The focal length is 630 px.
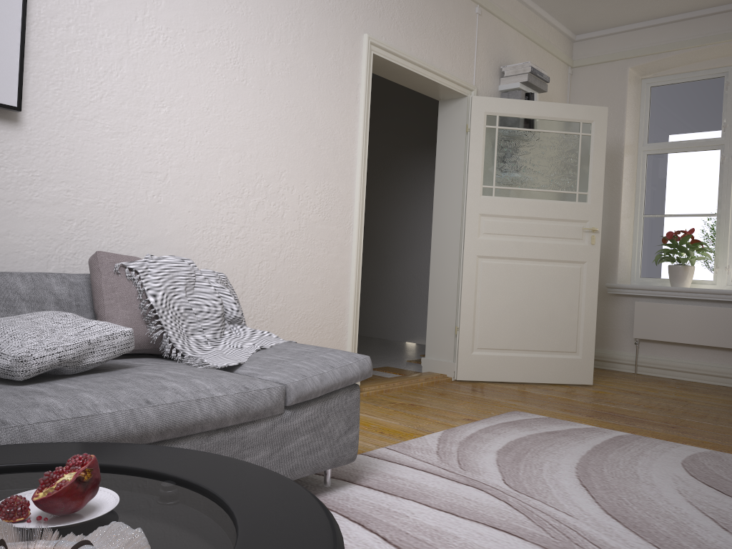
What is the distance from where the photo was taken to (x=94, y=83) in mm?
2668

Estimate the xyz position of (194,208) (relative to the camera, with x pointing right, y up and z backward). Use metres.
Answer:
(-0.95, 0.32, -3.06)

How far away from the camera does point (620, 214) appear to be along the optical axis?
5.91 meters

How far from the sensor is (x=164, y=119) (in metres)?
2.92

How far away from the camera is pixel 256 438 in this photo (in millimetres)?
1955

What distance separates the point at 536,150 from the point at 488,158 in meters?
0.38

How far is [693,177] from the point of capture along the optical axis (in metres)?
5.89

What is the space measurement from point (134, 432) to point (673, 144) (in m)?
5.70

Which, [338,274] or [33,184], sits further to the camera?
[338,274]

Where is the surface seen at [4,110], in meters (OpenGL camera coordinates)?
(-1.47, 0.63, -2.41)

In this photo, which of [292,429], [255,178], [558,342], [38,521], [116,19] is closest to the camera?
[38,521]

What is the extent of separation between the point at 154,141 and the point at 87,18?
0.55 metres

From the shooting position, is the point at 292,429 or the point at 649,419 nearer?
the point at 292,429

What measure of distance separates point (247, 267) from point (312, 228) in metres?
0.51

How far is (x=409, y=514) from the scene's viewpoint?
2.10 m

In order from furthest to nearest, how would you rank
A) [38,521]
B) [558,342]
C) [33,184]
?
[558,342] > [33,184] > [38,521]

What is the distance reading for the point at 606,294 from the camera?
5967 millimetres

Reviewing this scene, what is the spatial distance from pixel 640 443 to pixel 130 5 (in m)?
3.18

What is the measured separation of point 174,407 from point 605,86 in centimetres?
548

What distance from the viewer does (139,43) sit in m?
2.81

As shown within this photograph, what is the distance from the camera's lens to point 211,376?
1.99 m

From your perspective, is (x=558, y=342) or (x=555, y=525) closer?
(x=555, y=525)

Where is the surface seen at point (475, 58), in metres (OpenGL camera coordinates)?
(0.65, 1.68, -4.89)
